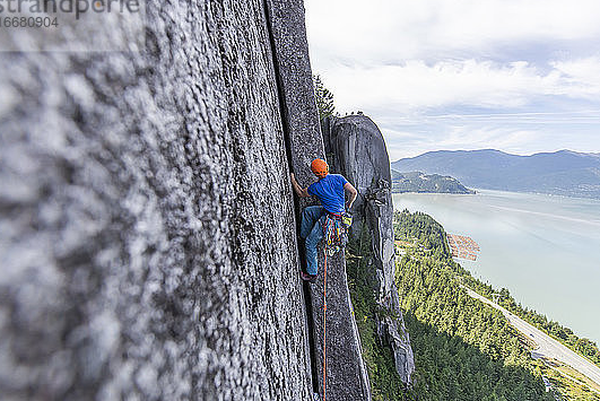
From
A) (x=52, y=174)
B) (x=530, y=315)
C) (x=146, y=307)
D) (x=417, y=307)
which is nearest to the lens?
(x=52, y=174)

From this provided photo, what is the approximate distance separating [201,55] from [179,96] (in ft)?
0.93

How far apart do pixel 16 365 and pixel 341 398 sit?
16.5 ft

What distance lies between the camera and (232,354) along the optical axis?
1038mm

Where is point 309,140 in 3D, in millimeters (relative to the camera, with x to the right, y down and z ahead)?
(132, -821, 4136)

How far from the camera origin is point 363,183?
37.3 feet

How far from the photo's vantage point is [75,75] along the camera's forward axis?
550 mm

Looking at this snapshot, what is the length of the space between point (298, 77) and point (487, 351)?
41.8 metres

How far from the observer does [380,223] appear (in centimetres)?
1215

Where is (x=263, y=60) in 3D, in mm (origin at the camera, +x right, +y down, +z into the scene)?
(-286, -1129, 2441)

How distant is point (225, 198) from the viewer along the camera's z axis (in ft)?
3.87

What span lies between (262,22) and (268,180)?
161 cm

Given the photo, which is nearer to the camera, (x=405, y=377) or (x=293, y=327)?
(x=293, y=327)

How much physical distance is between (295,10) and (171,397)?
14.4ft

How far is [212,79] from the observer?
1163mm

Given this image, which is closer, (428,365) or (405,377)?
(405,377)

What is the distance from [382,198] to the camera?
39.2 feet

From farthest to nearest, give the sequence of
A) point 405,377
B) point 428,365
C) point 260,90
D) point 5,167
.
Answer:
point 428,365, point 405,377, point 260,90, point 5,167

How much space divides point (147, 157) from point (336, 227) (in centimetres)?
287

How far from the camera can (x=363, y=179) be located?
11.2 m

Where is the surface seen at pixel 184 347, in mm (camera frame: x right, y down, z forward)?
(-292, 374, 796)

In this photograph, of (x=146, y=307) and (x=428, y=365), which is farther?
(x=428, y=365)

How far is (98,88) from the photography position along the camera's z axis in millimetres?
601
